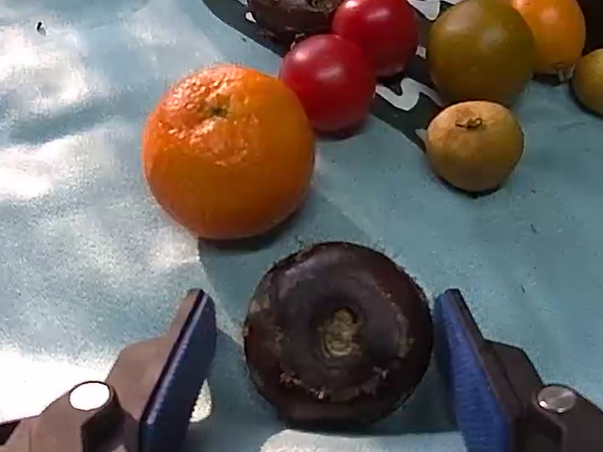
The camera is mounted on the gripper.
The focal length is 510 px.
1. Reading the objects left to right like words in a sentence, does the dark brown wrinkled fruit @ (x=338, y=329) come before or after the smooth orange fruit @ (x=227, y=141)?
after
2. In image terms, which way, left or right, should the gripper shift to go from the smooth orange fruit @ (x=227, y=141) over to the dark brown wrinkled fruit @ (x=338, y=329)?
right
